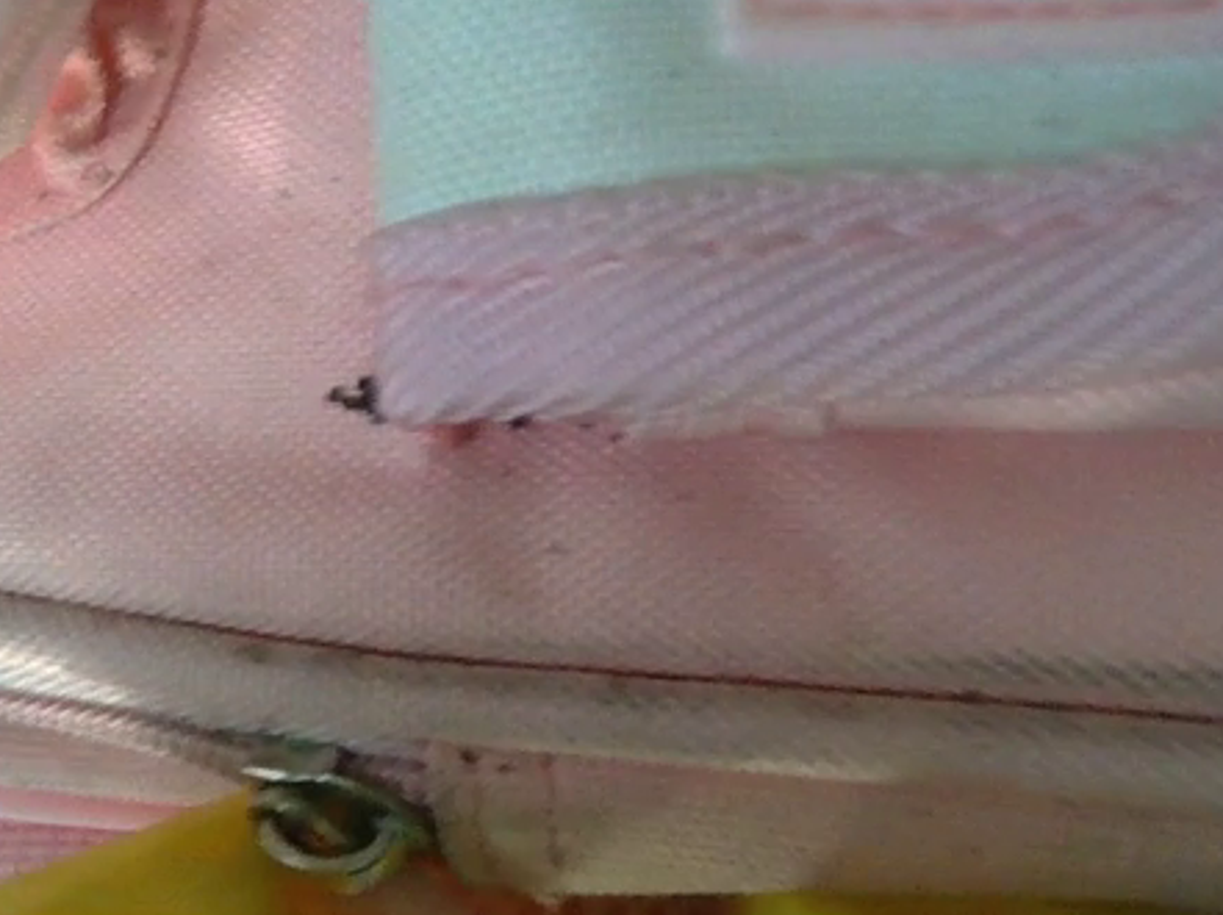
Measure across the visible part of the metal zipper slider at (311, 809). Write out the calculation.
Actual size ≈ 1.1 cm
Edge pixels: (249, 767), (397, 866)
Apparent size = √((397 − 249)² + (866 − 767)²) = 178 px
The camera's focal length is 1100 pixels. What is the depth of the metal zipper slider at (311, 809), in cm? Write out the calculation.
Distance from the camera = focal length × actual size / apparent size = 1100 × 1.1 / 178 = 6.8 cm
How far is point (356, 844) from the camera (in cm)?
6.7
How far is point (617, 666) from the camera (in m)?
0.064
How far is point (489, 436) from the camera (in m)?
0.066
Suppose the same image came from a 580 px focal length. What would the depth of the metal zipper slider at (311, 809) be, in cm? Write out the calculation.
Distance from the camera = focal length × actual size / apparent size = 580 × 1.1 / 178 = 3.6 cm
